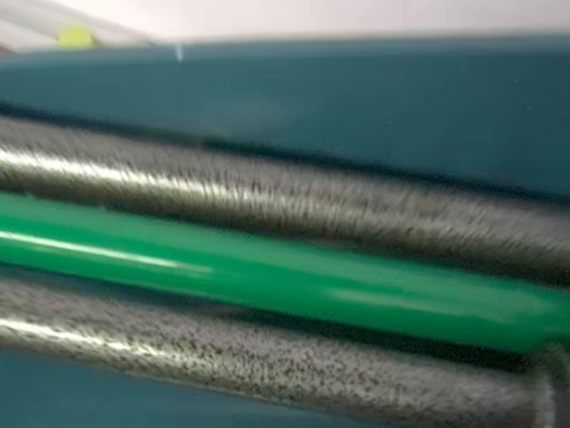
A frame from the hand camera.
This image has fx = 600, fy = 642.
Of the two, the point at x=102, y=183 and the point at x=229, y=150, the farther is the point at x=229, y=150.
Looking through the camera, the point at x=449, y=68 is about 20.6 centimetres away.
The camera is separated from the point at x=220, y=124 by 22.1 centimetres.
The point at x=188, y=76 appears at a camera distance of 21.2 centimetres.
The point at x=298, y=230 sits 19.9 centimetres from the camera.
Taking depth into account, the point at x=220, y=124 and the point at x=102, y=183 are 4.9 centimetres apart.
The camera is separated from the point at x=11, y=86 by 21.3 centimetres.
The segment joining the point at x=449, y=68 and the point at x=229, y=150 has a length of 7.5 centimetres.
